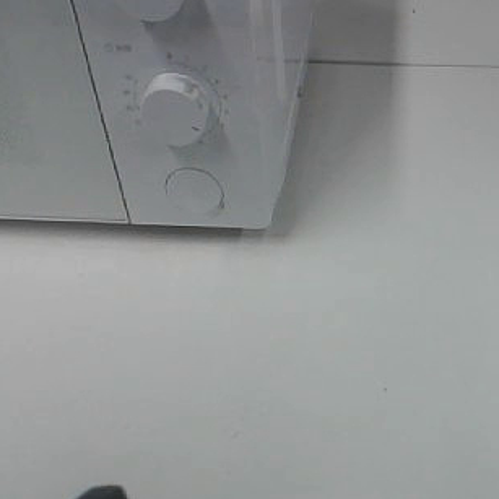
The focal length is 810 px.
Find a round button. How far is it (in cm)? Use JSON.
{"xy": [197, 195], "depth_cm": 50.6}
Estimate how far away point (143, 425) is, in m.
0.429
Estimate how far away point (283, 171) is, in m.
0.552
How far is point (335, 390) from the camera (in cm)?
44.4
